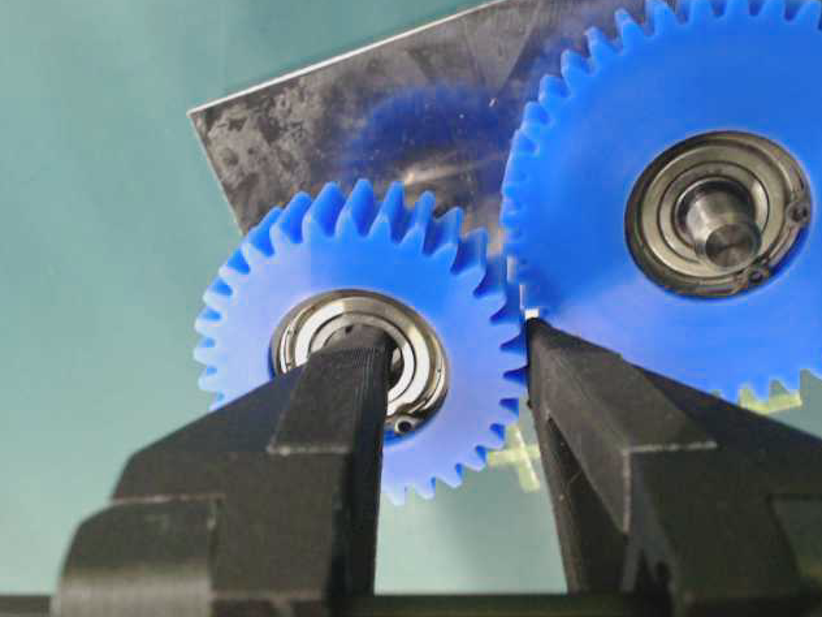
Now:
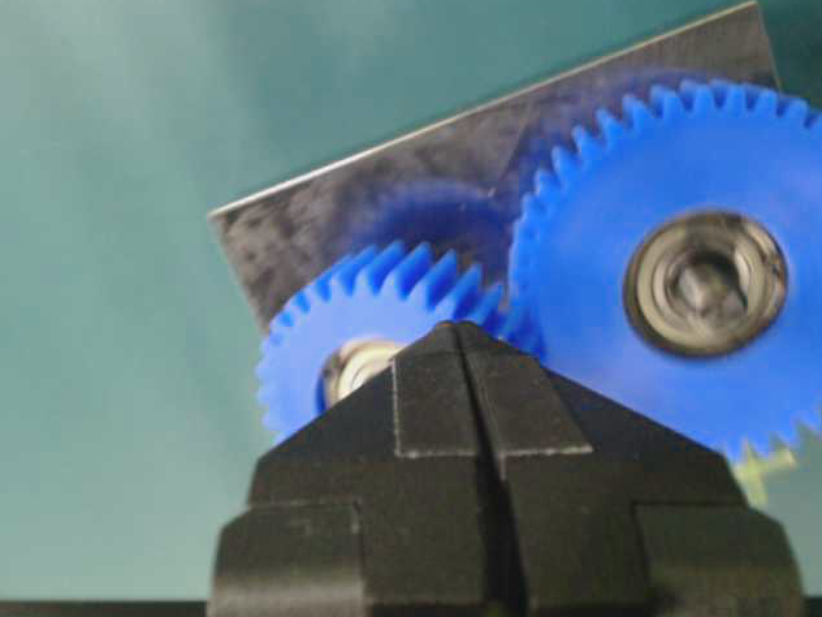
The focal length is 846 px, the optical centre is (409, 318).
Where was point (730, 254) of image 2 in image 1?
[748, 183]
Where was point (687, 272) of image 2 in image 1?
[698, 202]
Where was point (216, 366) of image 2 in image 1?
[200, 274]
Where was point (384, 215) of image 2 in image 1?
[376, 120]
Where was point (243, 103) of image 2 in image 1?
out of view
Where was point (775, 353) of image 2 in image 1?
[790, 296]
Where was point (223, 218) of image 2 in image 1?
[202, 117]
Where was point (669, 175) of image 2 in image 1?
[686, 91]
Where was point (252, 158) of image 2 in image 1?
[239, 50]
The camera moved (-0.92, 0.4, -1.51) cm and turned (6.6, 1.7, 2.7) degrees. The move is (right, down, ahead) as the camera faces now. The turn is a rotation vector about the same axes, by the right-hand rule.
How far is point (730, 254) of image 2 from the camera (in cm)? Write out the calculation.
In image 1: (748, 183)
Lens distortion: small
Without the rotation = (748, 183) rotated by (-6.6, -1.7, -2.7) degrees = (711, 268)
Disparity in x = 711 − 730 = -19 px
Pixels from centre = 711 − 409 = 302 px
Depth = (focal length × move right − pixels from centre × move ahead) ÷ disparity = (846 × (-0.92) − 302 × (-1.51)) ÷ (-19) = (-778.32 − (-456.02)) ÷ (-19) = -322.3 ÷ (-19) = 17.0 cm
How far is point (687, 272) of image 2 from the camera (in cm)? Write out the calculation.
In image 1: (698, 202)
Lens distortion: small
Without the rotation = (698, 202) rotated by (-6.6, -1.7, -2.7) degrees = (664, 288)
Disparity in x = 664 − 687 = -23 px
Pixels from centre = 664 − 409 = 255 px
Depth = (focal length × move right − pixels from centre × move ahead) ÷ disparity = (846 × (-0.92) − 255 × (-1.51)) ÷ (-23) = (-778.32 − (-385.05)) ÷ (-23) = -393.27 ÷ (-23) = 17.1 cm
